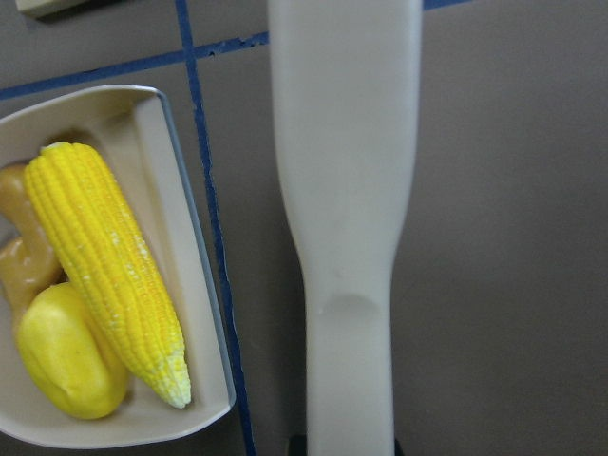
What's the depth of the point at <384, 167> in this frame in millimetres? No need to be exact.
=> Depth: 134mm.
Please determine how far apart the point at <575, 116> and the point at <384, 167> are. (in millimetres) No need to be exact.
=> About 289mm.
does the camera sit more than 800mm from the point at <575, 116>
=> No
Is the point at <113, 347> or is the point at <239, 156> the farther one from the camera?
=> Farther: the point at <239, 156>
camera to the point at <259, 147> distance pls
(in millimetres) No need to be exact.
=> Its depth is about 384mm.
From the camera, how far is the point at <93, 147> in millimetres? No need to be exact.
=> Depth: 335mm.
